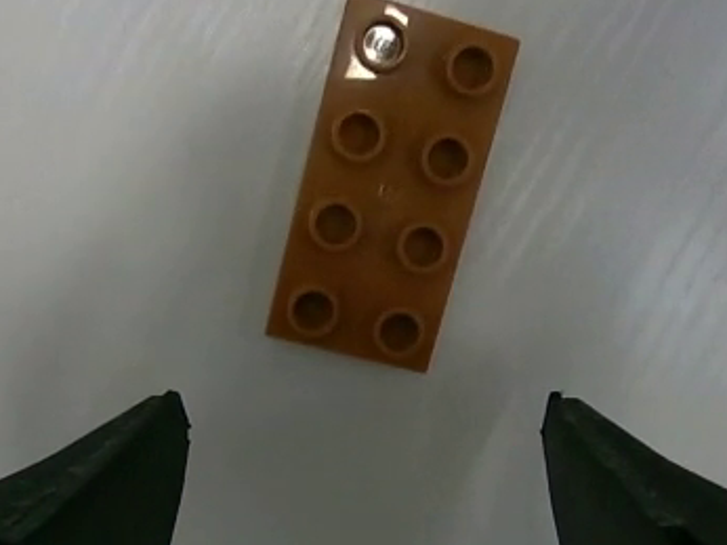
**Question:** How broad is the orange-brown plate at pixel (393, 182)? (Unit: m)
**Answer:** Just about 0.031 metres.

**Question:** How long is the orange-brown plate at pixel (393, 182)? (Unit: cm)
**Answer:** Probably 6.3 centimetres.

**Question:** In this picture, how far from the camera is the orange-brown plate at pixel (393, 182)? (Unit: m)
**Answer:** It's about 0.149 metres away.

